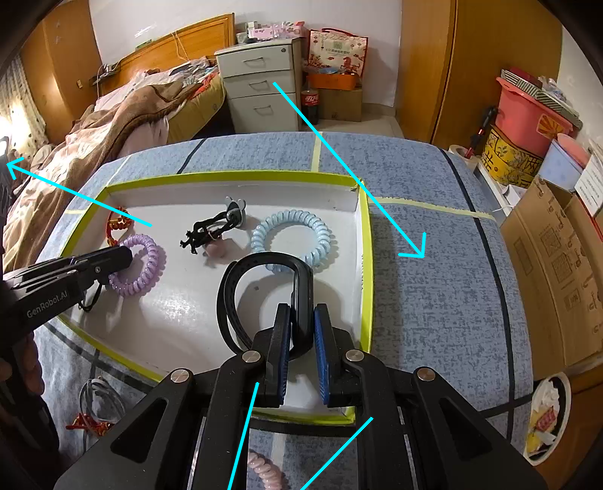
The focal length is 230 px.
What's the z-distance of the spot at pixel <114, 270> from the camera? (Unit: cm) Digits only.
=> 13.9
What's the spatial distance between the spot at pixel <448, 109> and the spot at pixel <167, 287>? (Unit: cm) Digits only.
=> 96.3
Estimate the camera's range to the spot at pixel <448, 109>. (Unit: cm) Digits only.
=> 60.2
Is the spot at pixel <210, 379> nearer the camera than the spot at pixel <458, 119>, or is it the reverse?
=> spot at pixel <210, 379>
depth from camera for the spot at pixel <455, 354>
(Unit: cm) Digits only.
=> 10.9
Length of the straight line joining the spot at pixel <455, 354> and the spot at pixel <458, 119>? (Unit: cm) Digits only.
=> 91.3
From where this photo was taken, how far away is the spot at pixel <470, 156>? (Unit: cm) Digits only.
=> 67.5
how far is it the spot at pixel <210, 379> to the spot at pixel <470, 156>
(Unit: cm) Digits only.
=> 102.2
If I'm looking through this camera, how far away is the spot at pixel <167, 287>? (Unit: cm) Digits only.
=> 14.8
